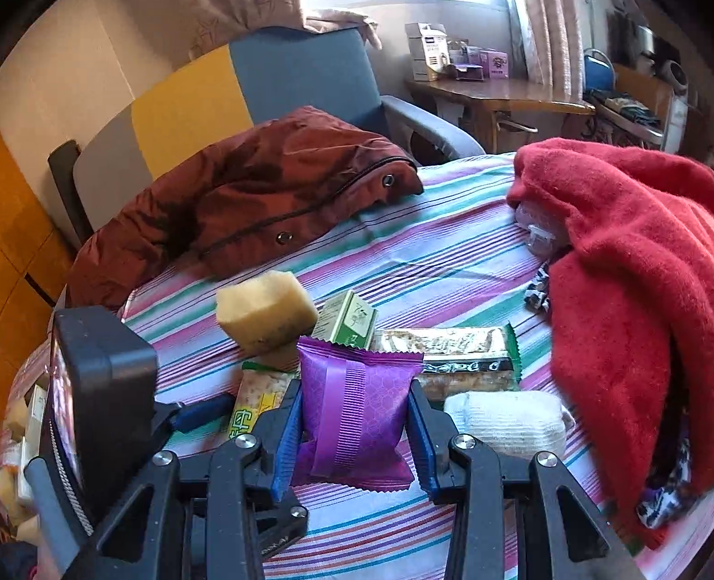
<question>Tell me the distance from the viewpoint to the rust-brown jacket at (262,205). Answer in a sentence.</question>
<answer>The camera depth at the rust-brown jacket at (262,205) is 0.289 metres.</answer>
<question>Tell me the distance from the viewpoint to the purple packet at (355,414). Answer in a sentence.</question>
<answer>The camera depth at the purple packet at (355,414) is 0.094 metres.</answer>
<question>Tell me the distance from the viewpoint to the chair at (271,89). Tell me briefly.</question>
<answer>The camera depth at the chair at (271,89) is 0.618 metres.</answer>
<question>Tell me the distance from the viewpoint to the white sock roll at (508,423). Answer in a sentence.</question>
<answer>The camera depth at the white sock roll at (508,423) is 0.108 metres.</answer>
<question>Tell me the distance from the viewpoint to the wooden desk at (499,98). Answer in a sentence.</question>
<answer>The camera depth at the wooden desk at (499,98) is 0.524 metres.</answer>
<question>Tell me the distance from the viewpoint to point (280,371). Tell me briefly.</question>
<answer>The camera depth at point (280,371) is 0.195 metres.</answer>
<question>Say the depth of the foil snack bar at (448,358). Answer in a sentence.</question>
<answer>Measured from the camera, the foil snack bar at (448,358) is 0.163 metres away.</answer>
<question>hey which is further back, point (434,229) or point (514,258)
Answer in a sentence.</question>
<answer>Given point (434,229) and point (514,258), the farther one from the lens is point (434,229).</answer>
